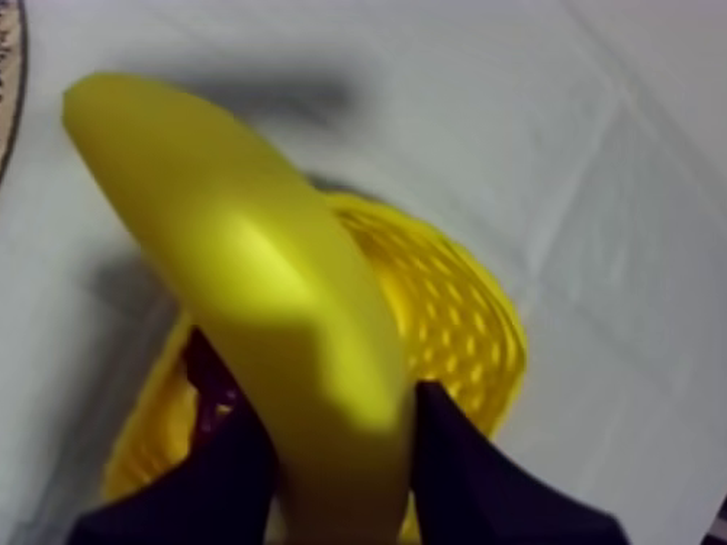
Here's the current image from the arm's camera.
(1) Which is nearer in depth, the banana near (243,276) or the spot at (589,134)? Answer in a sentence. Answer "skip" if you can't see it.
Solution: Between the spot at (589,134) and the banana near (243,276), the nearer to the camera turns out to be the banana near (243,276).
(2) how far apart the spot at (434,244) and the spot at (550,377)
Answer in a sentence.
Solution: The distance separating the spot at (434,244) and the spot at (550,377) is roughly 8.6in.
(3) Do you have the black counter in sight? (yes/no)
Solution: No.
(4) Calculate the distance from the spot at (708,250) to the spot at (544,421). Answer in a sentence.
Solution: The distance of the spot at (708,250) from the spot at (544,421) is about 9.8in.
